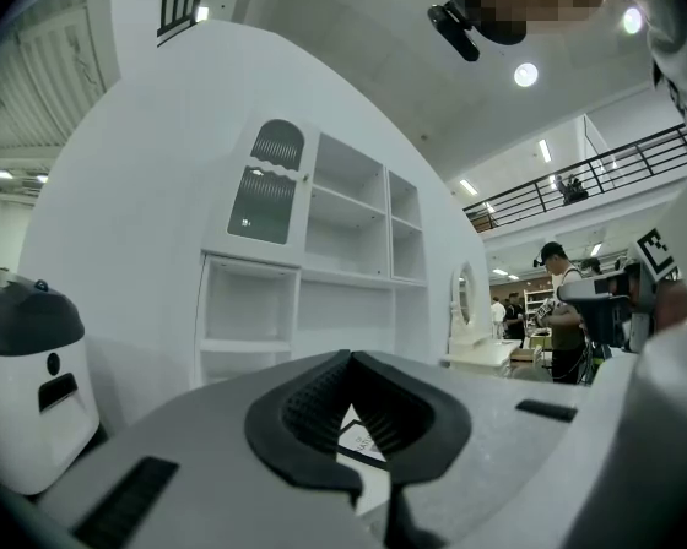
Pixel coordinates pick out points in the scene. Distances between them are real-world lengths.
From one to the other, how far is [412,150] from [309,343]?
6.330 feet

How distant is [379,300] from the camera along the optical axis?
1.05 m

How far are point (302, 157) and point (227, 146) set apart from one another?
1.164ft

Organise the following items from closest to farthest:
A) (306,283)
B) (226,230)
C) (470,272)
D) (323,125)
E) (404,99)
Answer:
(226,230) → (306,283) → (323,125) → (470,272) → (404,99)

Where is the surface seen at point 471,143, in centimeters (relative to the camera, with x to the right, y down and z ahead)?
(328.4, -334.8, 349.9)

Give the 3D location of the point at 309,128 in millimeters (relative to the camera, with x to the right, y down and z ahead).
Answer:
(-146, -605, 634)

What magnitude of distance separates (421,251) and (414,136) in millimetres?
4766

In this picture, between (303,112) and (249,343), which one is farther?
(303,112)

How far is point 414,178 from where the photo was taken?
1.44 m

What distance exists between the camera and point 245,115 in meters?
0.66

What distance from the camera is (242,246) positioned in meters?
0.47

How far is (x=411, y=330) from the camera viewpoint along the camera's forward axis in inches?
38.65

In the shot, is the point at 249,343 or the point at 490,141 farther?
the point at 490,141

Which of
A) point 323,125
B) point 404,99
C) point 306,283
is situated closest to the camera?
point 306,283

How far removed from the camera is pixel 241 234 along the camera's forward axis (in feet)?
1.57

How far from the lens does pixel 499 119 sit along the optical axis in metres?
2.71

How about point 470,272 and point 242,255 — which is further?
point 470,272

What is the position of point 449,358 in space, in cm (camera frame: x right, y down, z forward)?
(81.2, 66.2, 124.8)

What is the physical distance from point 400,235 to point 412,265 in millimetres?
185

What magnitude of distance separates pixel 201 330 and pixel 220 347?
2.67 inches

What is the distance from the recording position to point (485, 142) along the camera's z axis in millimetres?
3278

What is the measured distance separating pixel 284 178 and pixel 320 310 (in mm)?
585

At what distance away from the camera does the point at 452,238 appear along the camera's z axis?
1.65m
